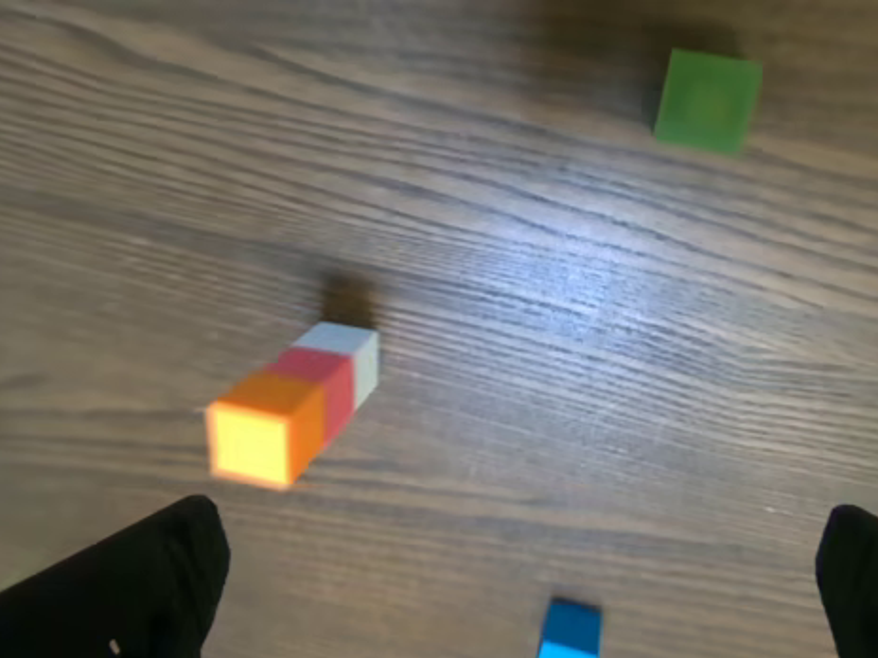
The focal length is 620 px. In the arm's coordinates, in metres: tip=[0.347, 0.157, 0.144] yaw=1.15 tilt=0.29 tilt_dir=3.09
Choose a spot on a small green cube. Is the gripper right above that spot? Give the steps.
Small green cube: pixel (706, 99)
Where the gripper would land: (593, 292)
Error right in the picture ~ 0.036 m
Error up in the picture ~ 0.068 m
Picture right, in the arm's axes = (cos(yaw), sin(yaw)) = (cos(1.15), sin(1.15)) = (0.408, 0.913)
Picture up, in the arm's axes = (-sin(yaw), cos(yaw)) = (-0.913, 0.408)
Move = error right * picture right + error up * picture up = 0.036 * (0.408, 0.913) + 0.068 * (-0.913, 0.408) = (-0.047, 0.061) m
New position = tip + move = (0.347, 0.157) + (-0.047, 0.061) = (0.300, 0.218) m
Distance to move = sqrt((-0.047)**2 + 0.061**2) = 0.077 m
Lined up (within 0.02 m)? 0.077 >= 0.02, so no
